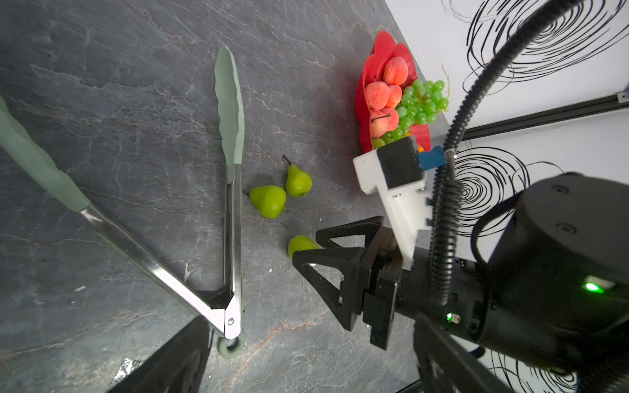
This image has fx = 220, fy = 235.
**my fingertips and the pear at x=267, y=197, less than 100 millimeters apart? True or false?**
false

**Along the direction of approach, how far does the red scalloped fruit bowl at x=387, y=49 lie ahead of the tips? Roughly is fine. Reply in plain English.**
Moving straight along its axis, the tool tip reaches the level of the red scalloped fruit bowl at x=387, y=49 after 369 millimeters.

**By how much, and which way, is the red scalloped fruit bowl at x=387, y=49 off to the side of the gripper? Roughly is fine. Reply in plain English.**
The side-to-side move that centers the gripper on the red scalloped fruit bowl at x=387, y=49 is 126 millimeters to the right.

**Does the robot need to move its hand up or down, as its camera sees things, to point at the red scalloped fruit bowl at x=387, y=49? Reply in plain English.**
Pointing the TCP at the red scalloped fruit bowl at x=387, y=49 means moving it in the image up.

